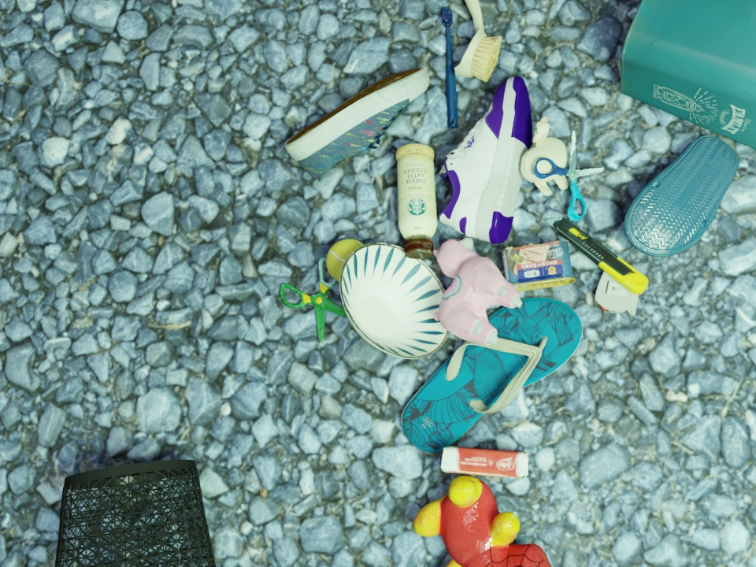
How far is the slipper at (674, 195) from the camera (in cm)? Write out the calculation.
Opposite edges: (734, 150), (636, 248)
Real size parallel to the image plane ≈ 19.4 cm
Size in the image = sqrt((734 - 636)^2 + (248 - 150)^2) = 139 px
Focal length ≈ 720 px
Depth = focal length * real size / size in the image = 720 * 19.4 / 139 = 100.5 cm
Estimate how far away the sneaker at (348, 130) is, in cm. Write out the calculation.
Opposite edges: (297, 163), (429, 76)
Real size parallel to the image plane ≈ 23.4 cm
Size in the image = sqrt((429 - 297)^2 + (163 - 76)^2) = 158 px
Depth = focal length * real size / size in the image = 720 * 23.4 / 158 = 106.6 cm
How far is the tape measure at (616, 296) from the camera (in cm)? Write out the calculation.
Opposite edges: (596, 286), (635, 312)
Real size parallel to the image plane ≈ 6.7 cm
Size in the image = sqrt((635 - 596)^2 + (312 - 286)^2) = 47 px
Depth = focal length * real size / size in the image = 720 * 6.7 / 47 = 102.6 cm
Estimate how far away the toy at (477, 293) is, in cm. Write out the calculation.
Opposite edges: (471, 241), (471, 342)
Real size parallel to the image plane ≈ 13.9 cm
Size in the image = 342 - 241 = 101 px
Depth = focal length * real size / size in the image = 720 * 13.9 / 101 = 99.1 cm
